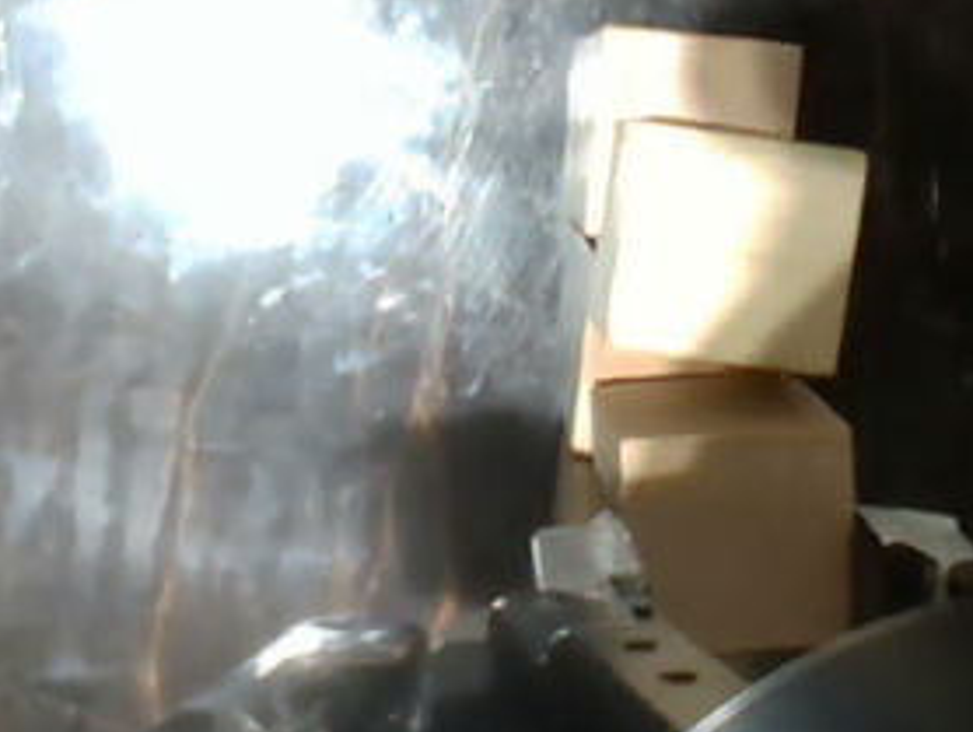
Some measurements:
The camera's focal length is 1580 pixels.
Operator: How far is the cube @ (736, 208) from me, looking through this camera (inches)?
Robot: 7.9
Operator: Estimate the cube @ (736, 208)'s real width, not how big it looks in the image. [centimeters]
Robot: 3.1
